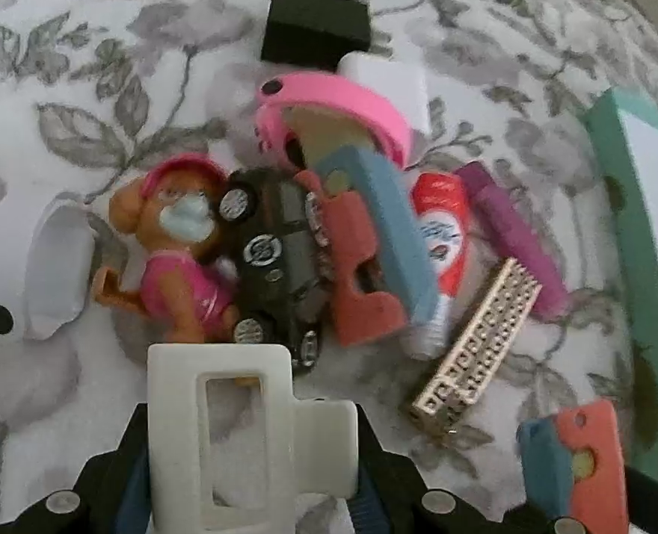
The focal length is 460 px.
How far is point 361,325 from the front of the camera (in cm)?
15.5

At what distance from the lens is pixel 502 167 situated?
22.4 centimetres

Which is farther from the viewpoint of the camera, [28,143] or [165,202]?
[28,143]

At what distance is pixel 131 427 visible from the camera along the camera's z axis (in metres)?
0.096

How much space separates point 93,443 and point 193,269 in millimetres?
73

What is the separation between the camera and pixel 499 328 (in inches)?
6.85

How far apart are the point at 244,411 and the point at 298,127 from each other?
0.113 meters

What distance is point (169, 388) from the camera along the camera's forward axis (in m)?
0.096

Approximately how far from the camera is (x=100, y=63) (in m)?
0.197

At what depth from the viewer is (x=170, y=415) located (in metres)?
0.095

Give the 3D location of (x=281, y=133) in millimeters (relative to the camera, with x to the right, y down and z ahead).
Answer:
(-18, -54, 180)

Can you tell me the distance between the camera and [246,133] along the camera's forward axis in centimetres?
19.7

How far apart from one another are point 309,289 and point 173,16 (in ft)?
0.595

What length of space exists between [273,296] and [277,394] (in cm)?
4.2

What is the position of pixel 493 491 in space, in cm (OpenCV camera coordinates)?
(7.2, 8.9, 16.5)

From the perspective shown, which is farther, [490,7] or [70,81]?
[490,7]

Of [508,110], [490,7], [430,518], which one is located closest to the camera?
[430,518]

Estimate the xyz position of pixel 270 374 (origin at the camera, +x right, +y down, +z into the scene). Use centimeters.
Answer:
(-1.4, 2.5, 10.6)

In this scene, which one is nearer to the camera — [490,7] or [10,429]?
[10,429]

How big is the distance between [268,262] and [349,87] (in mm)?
71

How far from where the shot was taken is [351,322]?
0.516 ft

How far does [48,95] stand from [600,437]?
0.896 feet

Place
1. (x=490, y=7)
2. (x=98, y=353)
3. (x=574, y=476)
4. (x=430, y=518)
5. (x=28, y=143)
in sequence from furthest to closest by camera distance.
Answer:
(x=490, y=7) → (x=28, y=143) → (x=98, y=353) → (x=574, y=476) → (x=430, y=518)
